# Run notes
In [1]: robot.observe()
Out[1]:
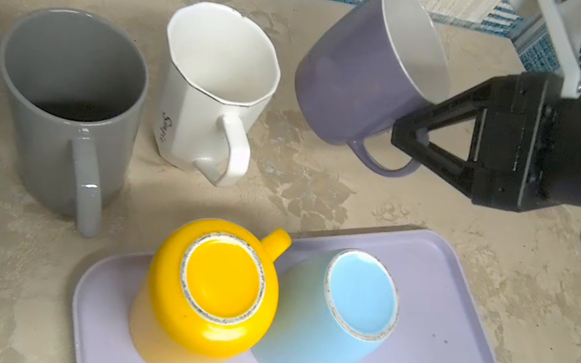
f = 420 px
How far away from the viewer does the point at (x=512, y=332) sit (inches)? about 18.5 inches
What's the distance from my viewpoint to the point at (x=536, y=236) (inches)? about 22.5 inches
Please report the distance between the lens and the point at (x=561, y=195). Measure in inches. about 9.4 inches
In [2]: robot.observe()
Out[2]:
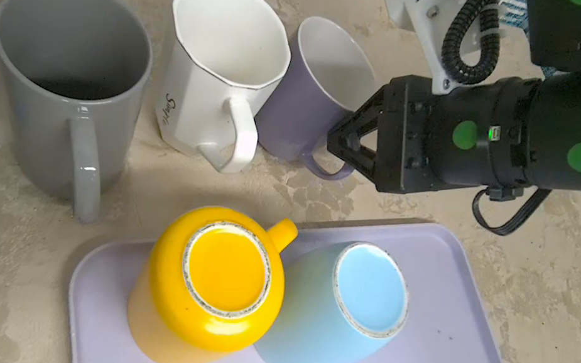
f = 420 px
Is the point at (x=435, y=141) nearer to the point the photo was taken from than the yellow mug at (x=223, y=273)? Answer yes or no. no
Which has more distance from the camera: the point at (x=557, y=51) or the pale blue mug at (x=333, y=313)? the pale blue mug at (x=333, y=313)
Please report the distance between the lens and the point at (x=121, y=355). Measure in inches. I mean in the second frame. about 10.6 inches
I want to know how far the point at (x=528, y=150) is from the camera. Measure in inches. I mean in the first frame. about 9.0 inches
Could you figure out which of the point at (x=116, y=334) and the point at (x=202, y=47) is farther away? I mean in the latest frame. the point at (x=202, y=47)
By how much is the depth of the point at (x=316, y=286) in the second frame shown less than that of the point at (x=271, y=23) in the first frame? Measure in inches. 10.7 inches
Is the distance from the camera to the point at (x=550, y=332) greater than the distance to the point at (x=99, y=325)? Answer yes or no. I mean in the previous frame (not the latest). yes
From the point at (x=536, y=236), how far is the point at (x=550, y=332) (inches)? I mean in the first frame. about 4.8 inches
